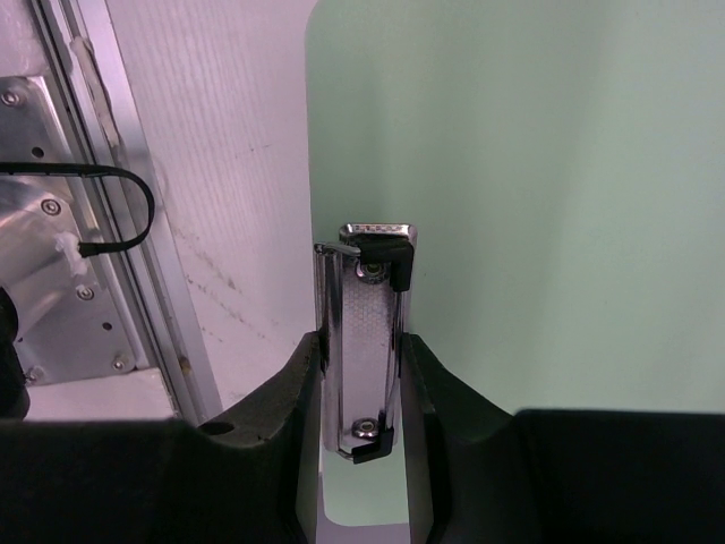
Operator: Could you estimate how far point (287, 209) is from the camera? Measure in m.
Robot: 0.301 m.
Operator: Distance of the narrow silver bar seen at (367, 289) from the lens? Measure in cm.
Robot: 13.9 cm.
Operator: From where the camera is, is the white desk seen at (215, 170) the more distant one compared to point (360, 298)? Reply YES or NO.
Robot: YES.
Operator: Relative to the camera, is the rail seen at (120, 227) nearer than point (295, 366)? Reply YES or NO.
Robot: NO.
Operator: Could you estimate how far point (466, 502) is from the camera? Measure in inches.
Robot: 2.2 in.
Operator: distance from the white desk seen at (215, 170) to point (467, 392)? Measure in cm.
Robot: 24.2 cm.
